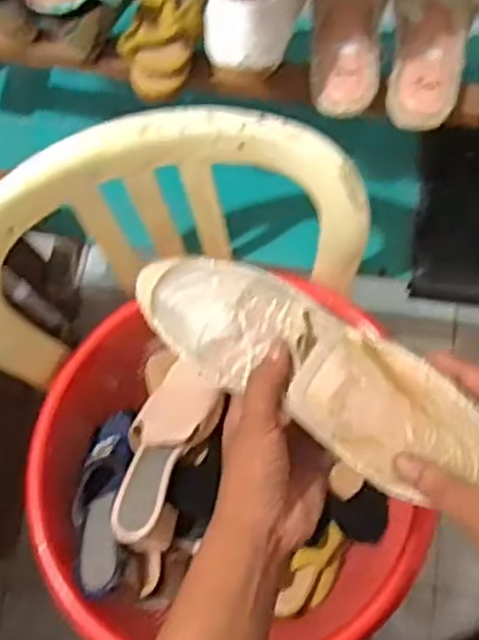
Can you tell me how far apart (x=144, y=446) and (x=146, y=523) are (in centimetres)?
10.1

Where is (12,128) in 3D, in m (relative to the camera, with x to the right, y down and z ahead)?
(-0.289, -0.246, 0.934)

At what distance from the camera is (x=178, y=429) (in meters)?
0.879

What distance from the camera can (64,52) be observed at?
0.744 metres

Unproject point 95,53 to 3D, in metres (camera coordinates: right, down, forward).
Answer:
(-0.147, -0.275, 0.739)

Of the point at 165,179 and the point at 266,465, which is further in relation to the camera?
the point at 165,179

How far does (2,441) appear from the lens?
4.519 feet

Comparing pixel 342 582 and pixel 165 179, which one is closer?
pixel 165 179

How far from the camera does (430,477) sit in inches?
17.04

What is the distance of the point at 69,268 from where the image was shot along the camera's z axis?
1.360 meters

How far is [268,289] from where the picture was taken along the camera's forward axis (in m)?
0.526

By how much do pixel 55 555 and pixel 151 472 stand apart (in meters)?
0.132

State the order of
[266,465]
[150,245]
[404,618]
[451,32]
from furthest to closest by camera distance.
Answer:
[404,618], [150,245], [451,32], [266,465]

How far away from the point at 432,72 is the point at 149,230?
1.161ft

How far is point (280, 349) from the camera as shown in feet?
1.614

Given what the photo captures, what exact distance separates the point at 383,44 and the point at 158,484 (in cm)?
53.3

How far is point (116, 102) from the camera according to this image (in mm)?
1048

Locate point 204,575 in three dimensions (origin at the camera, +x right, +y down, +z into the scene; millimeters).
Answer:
(-21, 157, 457)

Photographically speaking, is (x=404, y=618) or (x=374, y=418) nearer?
(x=374, y=418)

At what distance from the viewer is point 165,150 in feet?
2.288

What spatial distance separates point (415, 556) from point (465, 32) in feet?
1.805

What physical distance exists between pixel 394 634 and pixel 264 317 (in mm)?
1030

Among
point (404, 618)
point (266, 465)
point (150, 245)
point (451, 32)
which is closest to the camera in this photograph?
point (266, 465)
